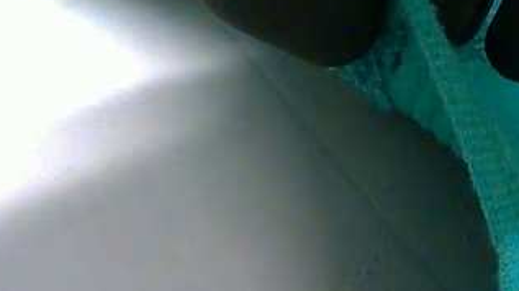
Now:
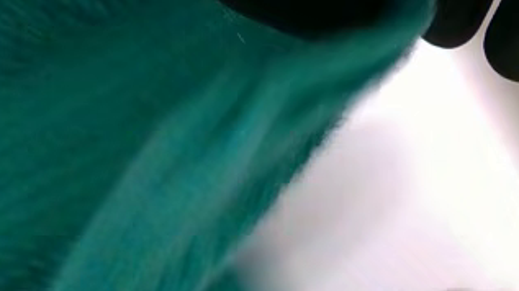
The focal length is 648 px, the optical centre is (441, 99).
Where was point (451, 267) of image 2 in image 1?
out of view
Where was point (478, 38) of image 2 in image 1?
out of view
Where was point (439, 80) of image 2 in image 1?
out of view
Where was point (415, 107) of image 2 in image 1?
out of view
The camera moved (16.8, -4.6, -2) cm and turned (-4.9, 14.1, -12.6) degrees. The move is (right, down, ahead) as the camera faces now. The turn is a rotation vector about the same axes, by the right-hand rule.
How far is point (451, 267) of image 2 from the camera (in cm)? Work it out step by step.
In image 1: out of view, so can't triangulate
Estimated depth ≈ 48.1 cm
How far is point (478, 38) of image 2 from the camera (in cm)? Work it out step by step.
In image 1: out of view, so can't triangulate
Estimated depth ≈ 64.2 cm
